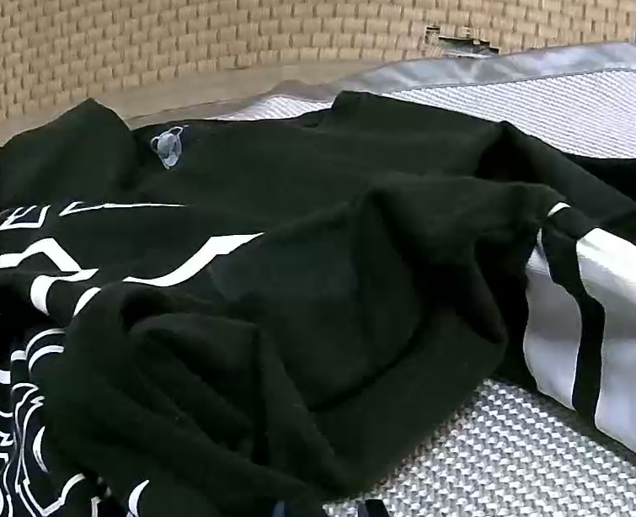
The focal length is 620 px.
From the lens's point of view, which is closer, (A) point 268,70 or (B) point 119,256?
(B) point 119,256

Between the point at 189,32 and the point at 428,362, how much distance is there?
0.407m

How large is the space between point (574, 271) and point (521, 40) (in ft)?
1.200

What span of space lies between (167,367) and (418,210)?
0.076 meters

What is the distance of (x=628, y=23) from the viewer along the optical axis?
0.436 metres

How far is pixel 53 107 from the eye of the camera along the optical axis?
0.530 m

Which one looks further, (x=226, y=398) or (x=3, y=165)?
(x=3, y=165)

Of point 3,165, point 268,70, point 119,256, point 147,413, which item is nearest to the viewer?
point 147,413

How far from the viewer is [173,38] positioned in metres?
0.498

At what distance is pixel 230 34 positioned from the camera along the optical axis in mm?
493

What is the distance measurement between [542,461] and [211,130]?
0.899 ft

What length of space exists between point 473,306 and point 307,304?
4.8 cm

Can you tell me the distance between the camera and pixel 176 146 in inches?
14.81

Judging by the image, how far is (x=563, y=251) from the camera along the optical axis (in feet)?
0.483

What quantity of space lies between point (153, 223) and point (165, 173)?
3.59 inches

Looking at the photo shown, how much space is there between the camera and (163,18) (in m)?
0.493

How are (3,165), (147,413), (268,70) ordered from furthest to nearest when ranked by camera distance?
1. (268,70)
2. (3,165)
3. (147,413)

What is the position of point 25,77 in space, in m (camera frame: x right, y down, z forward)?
(-0.259, -0.173, 0.521)

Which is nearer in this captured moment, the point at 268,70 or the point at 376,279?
the point at 376,279

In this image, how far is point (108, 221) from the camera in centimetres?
28.2

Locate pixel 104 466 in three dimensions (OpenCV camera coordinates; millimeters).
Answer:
(-55, 52, 150)

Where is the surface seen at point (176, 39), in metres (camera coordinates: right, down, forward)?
(-0.114, -0.184, 0.499)

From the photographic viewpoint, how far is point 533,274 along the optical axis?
161 mm
